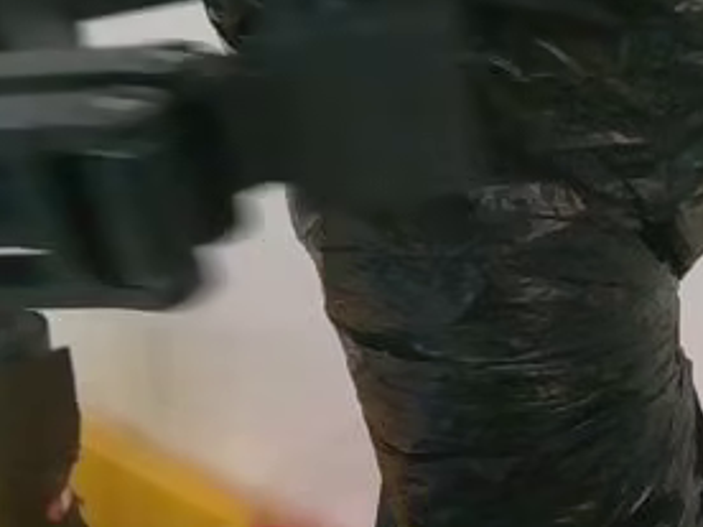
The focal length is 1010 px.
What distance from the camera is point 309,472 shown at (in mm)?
485

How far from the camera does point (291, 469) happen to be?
49.2 cm

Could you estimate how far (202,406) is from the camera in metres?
0.517

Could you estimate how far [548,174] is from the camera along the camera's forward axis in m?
0.111

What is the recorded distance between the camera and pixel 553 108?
0.107 meters

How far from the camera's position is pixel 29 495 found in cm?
46.4

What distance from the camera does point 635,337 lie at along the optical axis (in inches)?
4.92

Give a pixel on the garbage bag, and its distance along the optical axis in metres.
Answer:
(536, 179), 0.111 metres

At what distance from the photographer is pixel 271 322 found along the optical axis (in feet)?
1.538

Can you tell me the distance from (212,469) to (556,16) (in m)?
0.457

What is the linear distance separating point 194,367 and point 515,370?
40.1 centimetres

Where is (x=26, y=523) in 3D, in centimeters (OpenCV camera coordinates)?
(-14.2, 11.6, 47.1)

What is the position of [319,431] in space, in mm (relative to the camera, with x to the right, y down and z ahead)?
(-13, 78, 471)

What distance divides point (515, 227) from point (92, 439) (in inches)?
18.00
